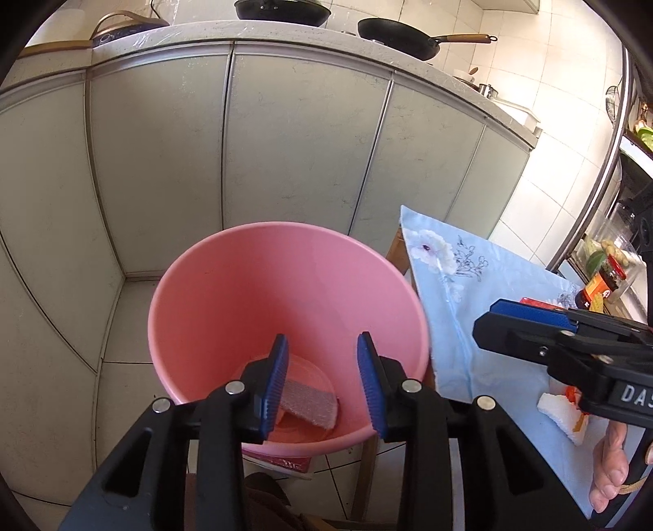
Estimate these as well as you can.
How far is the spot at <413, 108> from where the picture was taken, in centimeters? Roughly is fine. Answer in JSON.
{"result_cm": 55}
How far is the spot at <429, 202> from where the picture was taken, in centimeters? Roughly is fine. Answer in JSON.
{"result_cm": 81}
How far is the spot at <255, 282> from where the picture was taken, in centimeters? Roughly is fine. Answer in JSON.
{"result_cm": 29}
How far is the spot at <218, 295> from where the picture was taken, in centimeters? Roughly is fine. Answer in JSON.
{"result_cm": 25}
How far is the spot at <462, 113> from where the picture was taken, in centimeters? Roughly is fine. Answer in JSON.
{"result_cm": 58}
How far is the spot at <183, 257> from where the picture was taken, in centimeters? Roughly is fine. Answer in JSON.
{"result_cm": 20}
